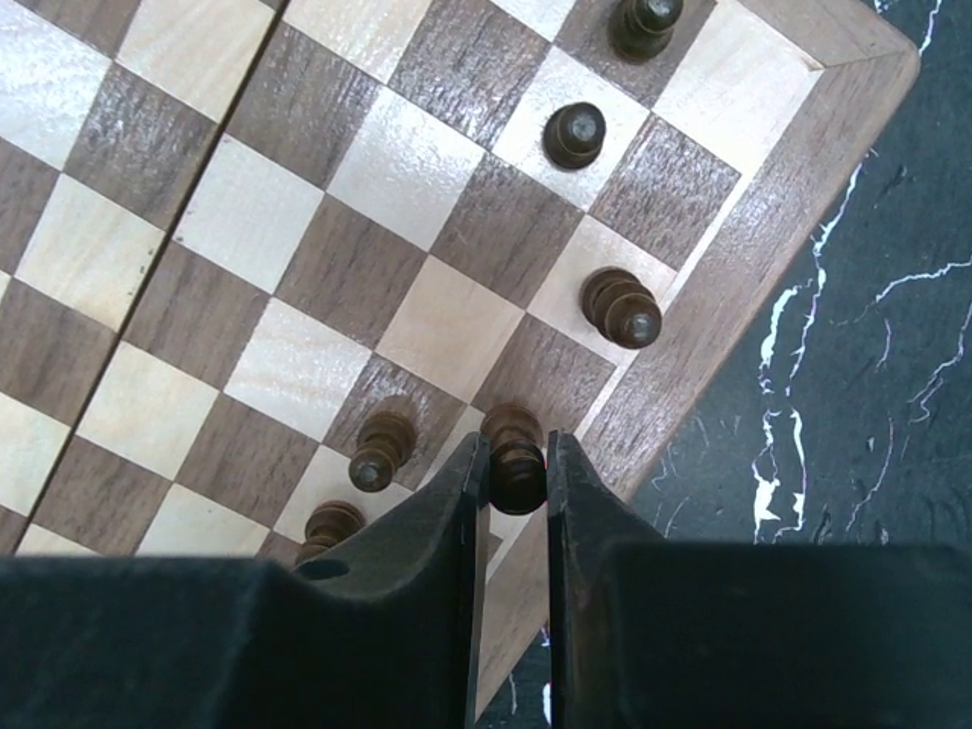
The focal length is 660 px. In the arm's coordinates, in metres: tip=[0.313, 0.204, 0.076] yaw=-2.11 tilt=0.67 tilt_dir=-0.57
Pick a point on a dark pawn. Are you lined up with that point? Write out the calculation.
Dark pawn: pixel (577, 122)
Where the gripper would land, going straight down: (519, 449)
Error right in the picture ≈ 0.013 m
Error up in the picture ≈ 0.071 m
Picture right, in the arm's axes = (cos(yaw), sin(yaw)) = (cos(-2.11), sin(-2.11)) = (-0.513, -0.858)
Picture up, in the arm's axes = (-sin(yaw), cos(yaw)) = (0.858, -0.513)
Move = error right × picture right + error up × picture up = 0.013 × (-0.513, -0.858) + 0.071 × (0.858, -0.513) = (0.054, -0.048) m
Goal = tip + move = (0.313, 0.204) + (0.054, -0.048) = (0.367, 0.156) m
Length of the move = √(0.054² + (-0.048)²) = 0.072 m
Lined up (within 0.02 m)? 0.072 ≥ 0.02, so no
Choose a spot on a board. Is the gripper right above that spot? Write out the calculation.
Board: pixel (260, 242)
Where the gripper would land, going straight down: (519, 449)
Error right in the picture ≈ -0.066 m
Error up in the picture ≈ 0.046 m
Picture right, in the arm's axes = (cos(yaw), sin(yaw)) = (cos(-2.11), sin(-2.11)) = (-0.513, -0.858)
Picture up, in the arm's axes = (-sin(yaw), cos(yaw)) = (0.858, -0.513)
Move = error right × picture right + error up × picture up = -0.066 × (-0.513, -0.858) + 0.046 × (0.858, -0.513) = (0.073, 0.033) m
Goal = tip + move = (0.313, 0.204) + (0.073, 0.033) = (0.386, 0.237) m
Length of the move = √(0.073² + 0.033²) = 0.080 m
Lined up (within 0.02 m)? 0.080 ≥ 0.02, so no
